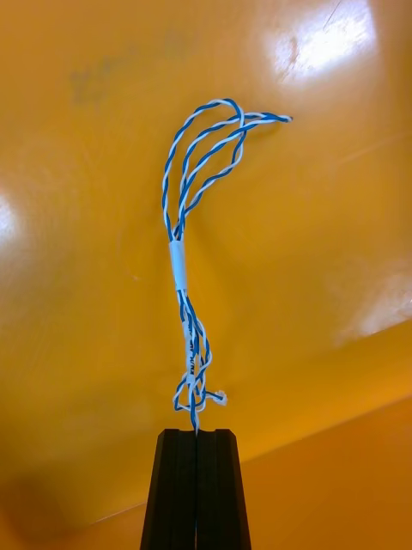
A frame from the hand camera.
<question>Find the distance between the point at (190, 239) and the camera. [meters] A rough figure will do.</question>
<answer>0.15 meters</answer>
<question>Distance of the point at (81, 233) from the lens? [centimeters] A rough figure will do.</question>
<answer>15 centimeters</answer>
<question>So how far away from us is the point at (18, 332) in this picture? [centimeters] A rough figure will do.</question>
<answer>16 centimeters</answer>
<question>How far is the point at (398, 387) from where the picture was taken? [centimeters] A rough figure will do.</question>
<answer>18 centimeters</answer>
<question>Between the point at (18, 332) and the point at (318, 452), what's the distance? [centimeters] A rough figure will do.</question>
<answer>17 centimeters</answer>
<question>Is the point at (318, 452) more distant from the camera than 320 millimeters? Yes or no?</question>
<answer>No</answer>
